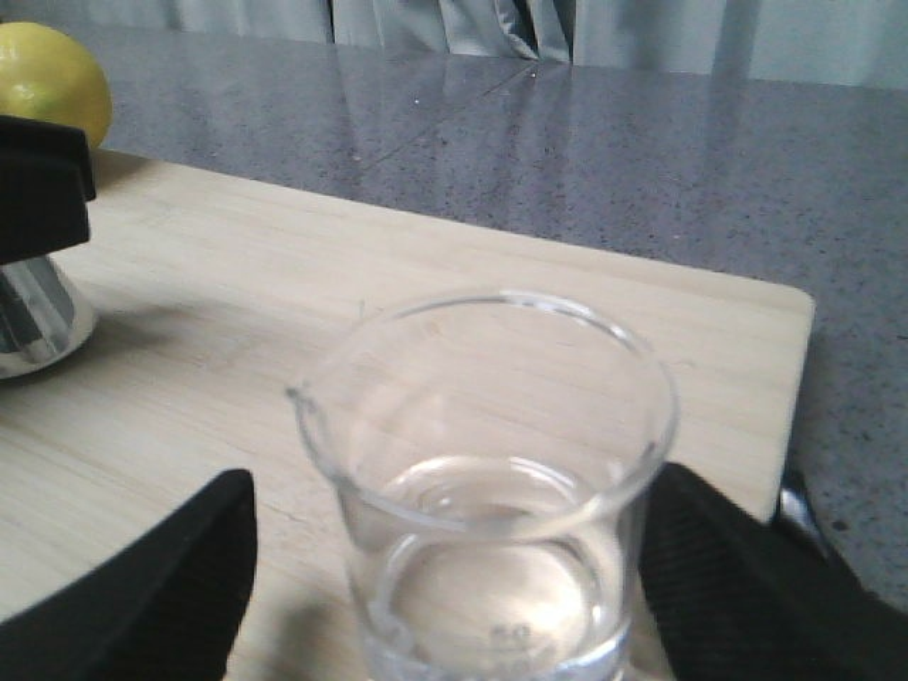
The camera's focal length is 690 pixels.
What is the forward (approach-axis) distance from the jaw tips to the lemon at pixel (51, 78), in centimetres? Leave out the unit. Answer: 20.5
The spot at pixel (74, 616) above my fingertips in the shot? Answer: no
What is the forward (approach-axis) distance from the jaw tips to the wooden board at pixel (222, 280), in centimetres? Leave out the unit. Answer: 13.4
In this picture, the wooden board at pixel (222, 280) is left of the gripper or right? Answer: left
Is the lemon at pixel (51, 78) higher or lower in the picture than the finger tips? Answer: higher
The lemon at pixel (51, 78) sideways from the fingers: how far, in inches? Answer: 6.4 left
